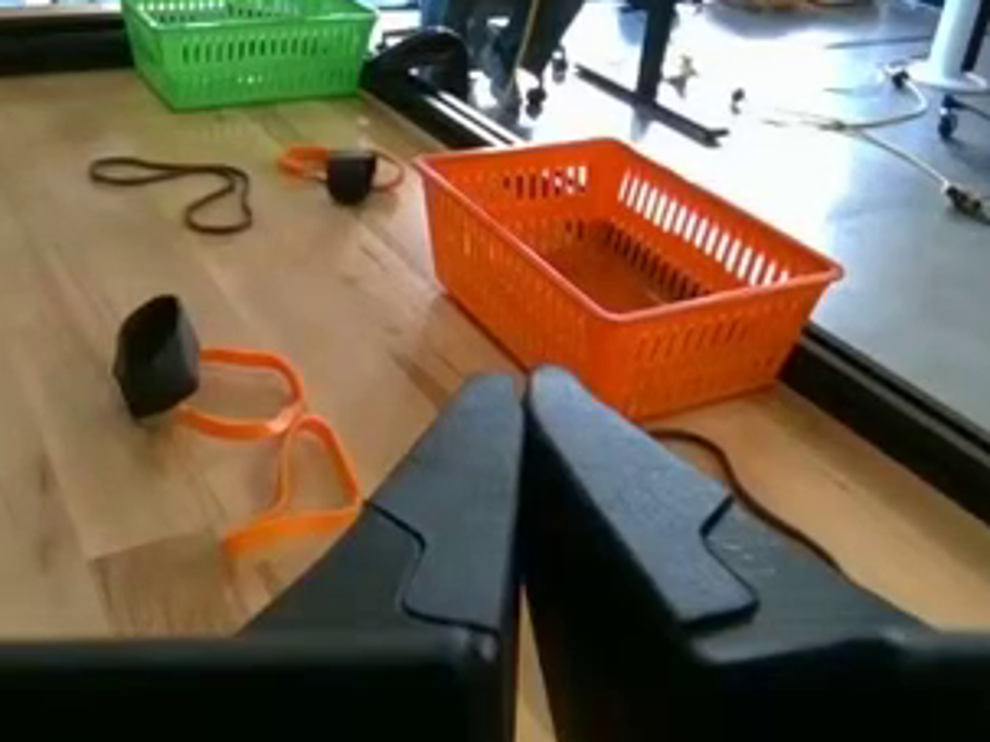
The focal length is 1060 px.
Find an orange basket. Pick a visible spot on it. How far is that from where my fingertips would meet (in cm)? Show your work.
Where the fingertips would meet: at (533, 412), depth: about 10.9 cm
Orange basket: at (628, 282), depth: about 48.6 cm
Forward = object depth - fingertip depth = 48.6 - 10.9 = 37.7 cm
Right of the fingertips: about 8.0 cm
Down from the fingertips: about 0.5 cm
Total distance = sqrt(forward^2 + right^2 + down^2) = sqrt(37.7^2 + 8.0^2 + 0.5^2) = 38.5 cm
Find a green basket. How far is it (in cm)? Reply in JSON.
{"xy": [236, 40], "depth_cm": 65.2}
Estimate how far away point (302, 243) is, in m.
0.51
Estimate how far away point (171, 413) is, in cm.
37.5
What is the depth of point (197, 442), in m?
0.36
